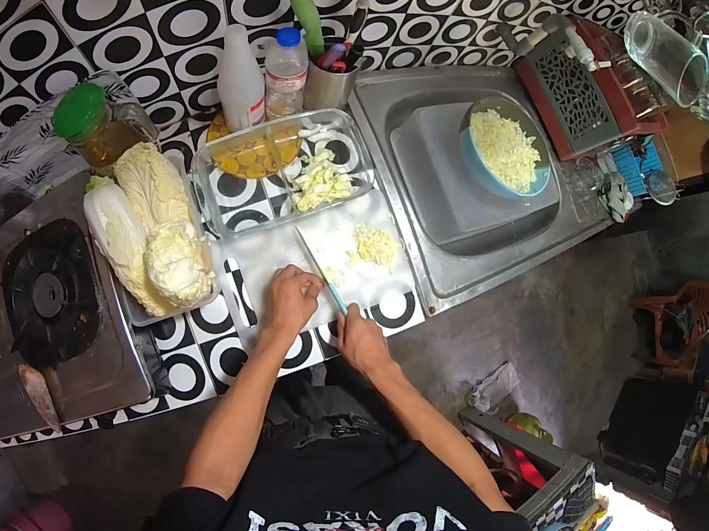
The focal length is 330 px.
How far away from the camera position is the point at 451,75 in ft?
2.15

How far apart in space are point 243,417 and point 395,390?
21.0 centimetres

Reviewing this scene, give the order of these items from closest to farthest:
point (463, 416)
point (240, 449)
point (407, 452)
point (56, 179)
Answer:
point (240, 449)
point (407, 452)
point (56, 179)
point (463, 416)

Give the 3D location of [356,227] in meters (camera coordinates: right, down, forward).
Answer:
(0.004, -0.067, 0.578)

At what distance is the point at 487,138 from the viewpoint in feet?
1.83

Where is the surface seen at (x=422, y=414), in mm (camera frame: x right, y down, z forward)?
(96, 198, 398)

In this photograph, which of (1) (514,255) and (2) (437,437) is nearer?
(2) (437,437)

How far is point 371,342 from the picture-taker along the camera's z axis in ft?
1.62

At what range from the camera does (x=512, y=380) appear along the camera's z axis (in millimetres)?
1553

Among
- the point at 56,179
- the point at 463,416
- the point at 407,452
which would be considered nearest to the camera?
the point at 407,452

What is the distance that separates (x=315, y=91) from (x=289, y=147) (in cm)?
11.7

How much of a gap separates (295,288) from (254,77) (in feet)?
1.07

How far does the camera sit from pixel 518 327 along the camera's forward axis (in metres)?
1.59

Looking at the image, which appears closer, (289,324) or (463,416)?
(289,324)

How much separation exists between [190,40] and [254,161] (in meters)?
0.25

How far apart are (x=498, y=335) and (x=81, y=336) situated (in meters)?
1.69

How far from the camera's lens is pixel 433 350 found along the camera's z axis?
57.36 inches

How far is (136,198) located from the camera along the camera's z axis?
1.259 feet

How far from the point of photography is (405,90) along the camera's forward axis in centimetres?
62.5

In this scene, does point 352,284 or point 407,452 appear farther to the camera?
point 352,284

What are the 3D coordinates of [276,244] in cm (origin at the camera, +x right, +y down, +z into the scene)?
(-13.3, -3.7, 54.9)

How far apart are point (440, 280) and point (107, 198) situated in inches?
22.54

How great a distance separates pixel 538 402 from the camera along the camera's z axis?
1593 mm
